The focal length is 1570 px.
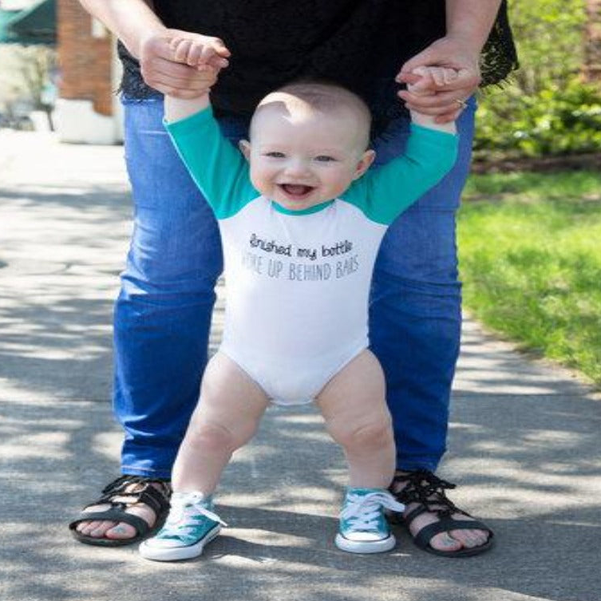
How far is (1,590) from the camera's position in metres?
3.33

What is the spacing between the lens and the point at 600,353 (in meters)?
5.91

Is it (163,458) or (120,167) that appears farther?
(120,167)

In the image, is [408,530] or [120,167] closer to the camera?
[408,530]

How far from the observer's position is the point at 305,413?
517cm

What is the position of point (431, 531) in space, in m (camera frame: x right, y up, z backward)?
(0.31, -0.54, -3.66)

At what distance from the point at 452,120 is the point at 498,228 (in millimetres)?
6530

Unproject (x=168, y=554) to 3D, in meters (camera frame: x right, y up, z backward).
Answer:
(-0.30, -0.57, -3.52)

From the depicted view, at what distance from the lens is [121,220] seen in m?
11.7

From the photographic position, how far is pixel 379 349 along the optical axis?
3.88m

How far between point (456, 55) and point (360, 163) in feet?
1.06

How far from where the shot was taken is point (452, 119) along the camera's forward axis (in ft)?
11.4

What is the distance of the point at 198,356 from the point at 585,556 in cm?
104

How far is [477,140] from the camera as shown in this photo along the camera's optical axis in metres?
15.2

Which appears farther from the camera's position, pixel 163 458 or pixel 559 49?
pixel 559 49

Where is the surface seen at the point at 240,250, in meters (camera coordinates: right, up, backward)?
(-0.13, 0.11, -3.53)

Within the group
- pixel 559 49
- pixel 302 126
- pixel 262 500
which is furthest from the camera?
pixel 559 49

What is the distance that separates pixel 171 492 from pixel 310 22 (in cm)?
121

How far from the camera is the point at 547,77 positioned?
1659 cm

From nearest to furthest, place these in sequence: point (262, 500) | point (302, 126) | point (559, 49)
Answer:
point (302, 126)
point (262, 500)
point (559, 49)

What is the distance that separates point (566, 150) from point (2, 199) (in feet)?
17.0

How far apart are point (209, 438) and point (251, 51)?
892 mm

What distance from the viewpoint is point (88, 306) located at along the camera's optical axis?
743 centimetres
